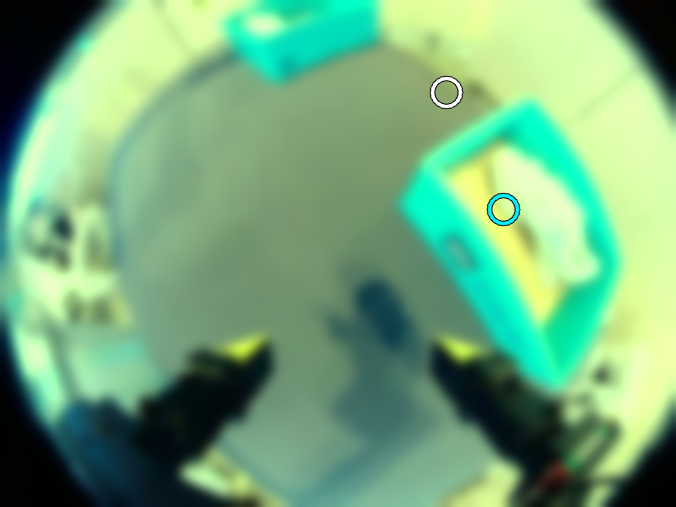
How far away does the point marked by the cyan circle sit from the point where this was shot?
32.9 cm
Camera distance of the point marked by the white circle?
35.8 cm
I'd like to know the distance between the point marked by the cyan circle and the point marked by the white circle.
29.0 cm
